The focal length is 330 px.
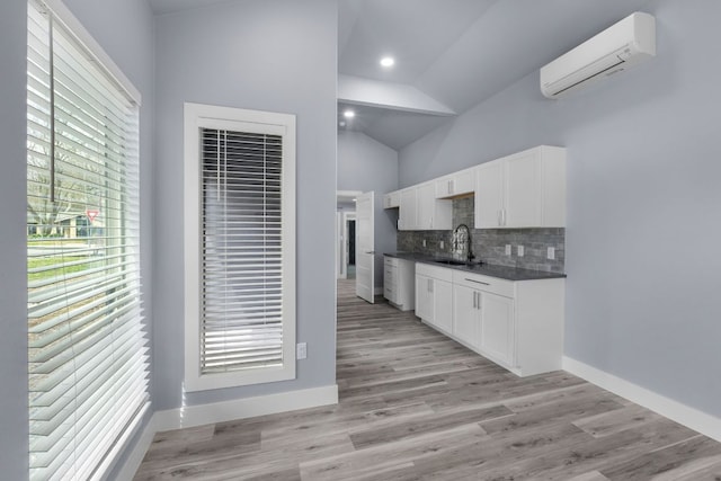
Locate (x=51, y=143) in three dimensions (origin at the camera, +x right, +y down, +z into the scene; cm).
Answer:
(-103, -32, 109)

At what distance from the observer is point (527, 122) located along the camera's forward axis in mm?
3600

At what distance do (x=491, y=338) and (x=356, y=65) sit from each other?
141 inches

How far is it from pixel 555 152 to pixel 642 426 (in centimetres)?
227

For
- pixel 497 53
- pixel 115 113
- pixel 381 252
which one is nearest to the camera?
pixel 115 113

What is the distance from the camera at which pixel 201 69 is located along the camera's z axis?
85.5 inches

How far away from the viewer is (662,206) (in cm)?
236

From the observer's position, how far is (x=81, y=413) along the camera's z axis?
1.25 meters

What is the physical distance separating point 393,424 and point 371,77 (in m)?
4.10

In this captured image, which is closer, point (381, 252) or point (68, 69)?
point (68, 69)

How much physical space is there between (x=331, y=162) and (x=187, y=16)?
1.32m

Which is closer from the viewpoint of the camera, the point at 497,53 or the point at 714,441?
the point at 714,441

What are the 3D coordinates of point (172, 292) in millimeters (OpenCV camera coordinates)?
(-1241, 343, 2152)

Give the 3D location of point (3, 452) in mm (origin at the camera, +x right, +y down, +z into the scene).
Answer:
(-937, 557, 855)

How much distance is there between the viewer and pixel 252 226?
2.29m

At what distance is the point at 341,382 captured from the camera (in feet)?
9.39

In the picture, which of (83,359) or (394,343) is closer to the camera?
(83,359)

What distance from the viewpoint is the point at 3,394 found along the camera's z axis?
0.86 metres

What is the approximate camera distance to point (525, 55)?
333 cm

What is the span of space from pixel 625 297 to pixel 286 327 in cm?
269

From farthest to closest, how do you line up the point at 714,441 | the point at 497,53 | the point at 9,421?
the point at 497,53 > the point at 714,441 > the point at 9,421

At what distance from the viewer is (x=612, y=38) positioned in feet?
7.89

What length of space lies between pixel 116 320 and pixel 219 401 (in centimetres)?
99
